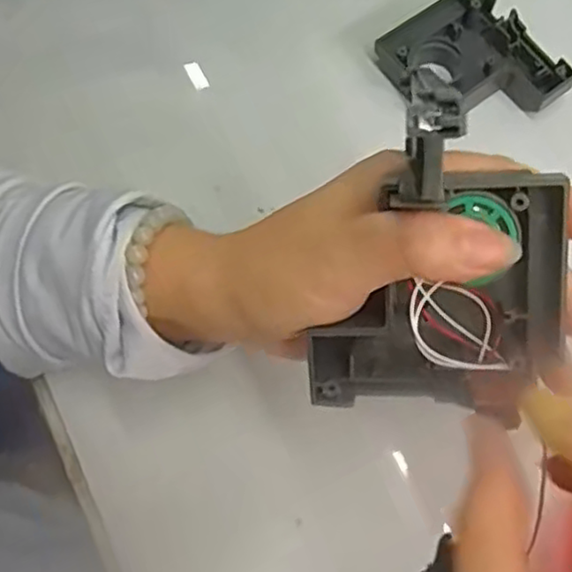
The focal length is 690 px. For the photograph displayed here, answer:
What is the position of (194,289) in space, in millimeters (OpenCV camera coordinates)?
(-30, 1, 243)

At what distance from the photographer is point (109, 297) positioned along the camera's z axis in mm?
253

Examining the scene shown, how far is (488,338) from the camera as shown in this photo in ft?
0.759

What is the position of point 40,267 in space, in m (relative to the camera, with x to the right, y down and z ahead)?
(-0.090, -0.008, 0.272)

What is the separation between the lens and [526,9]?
367 mm

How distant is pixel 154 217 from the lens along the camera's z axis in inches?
10.49

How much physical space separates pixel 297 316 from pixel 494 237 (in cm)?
6.7

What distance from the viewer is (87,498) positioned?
32.6cm

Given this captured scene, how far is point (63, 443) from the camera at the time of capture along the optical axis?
329 mm

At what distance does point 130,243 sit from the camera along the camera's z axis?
25.4cm

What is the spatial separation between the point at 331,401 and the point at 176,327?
0.227 ft

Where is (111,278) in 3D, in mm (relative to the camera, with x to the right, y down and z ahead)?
(-60, -3, 252)

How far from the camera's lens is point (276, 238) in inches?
9.07

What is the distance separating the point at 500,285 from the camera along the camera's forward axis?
22.8cm
